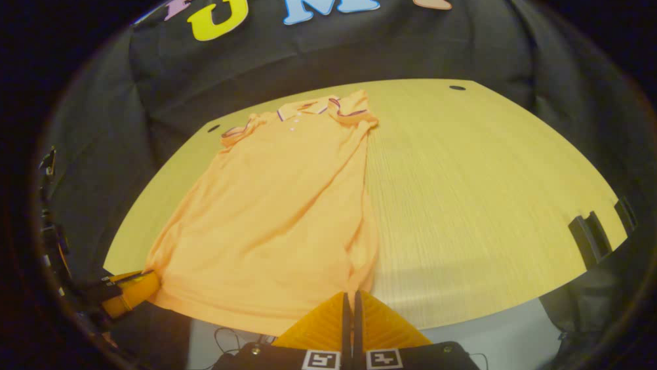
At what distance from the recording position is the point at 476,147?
26.1cm

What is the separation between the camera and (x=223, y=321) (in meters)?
0.145

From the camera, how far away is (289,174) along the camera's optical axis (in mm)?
303

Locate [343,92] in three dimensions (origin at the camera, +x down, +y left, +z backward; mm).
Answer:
(-323, -40, -587)

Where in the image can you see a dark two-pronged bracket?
[598, 230]

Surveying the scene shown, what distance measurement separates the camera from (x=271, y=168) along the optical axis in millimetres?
327

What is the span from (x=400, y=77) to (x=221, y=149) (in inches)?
25.26

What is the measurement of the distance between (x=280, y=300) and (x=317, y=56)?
0.797 m

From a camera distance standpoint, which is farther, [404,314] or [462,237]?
[462,237]

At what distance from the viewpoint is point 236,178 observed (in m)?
0.331

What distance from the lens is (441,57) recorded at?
0.543 m

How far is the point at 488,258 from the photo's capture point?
5.49 inches

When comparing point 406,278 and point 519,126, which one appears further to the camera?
point 519,126

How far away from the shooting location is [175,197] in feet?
1.158

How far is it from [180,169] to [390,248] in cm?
55.6

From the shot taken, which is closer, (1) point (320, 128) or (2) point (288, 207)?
(2) point (288, 207)

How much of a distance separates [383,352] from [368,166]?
0.250m

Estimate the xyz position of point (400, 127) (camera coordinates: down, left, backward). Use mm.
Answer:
(-119, -126, -346)
